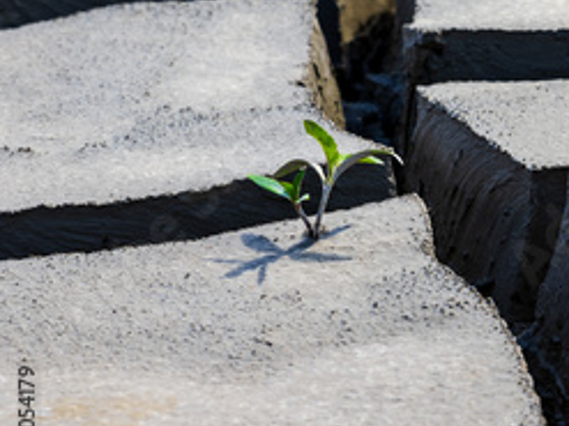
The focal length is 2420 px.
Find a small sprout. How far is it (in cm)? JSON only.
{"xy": [325, 173], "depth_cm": 89.1}
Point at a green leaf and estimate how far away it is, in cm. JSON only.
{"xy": [365, 160], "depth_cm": 87.7}
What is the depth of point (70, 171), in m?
0.91
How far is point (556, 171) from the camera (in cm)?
88.0
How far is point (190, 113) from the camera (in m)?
0.95
